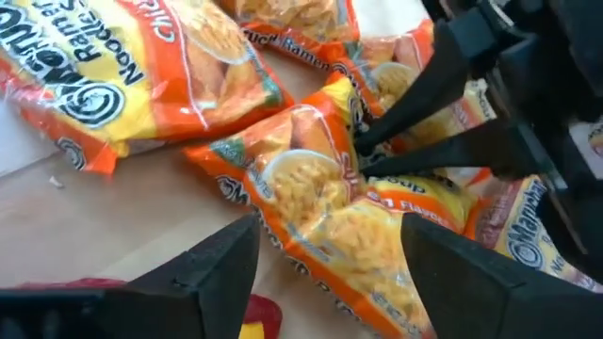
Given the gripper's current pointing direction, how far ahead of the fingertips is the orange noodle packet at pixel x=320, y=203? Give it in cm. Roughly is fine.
3 centimeters from the fingertips.

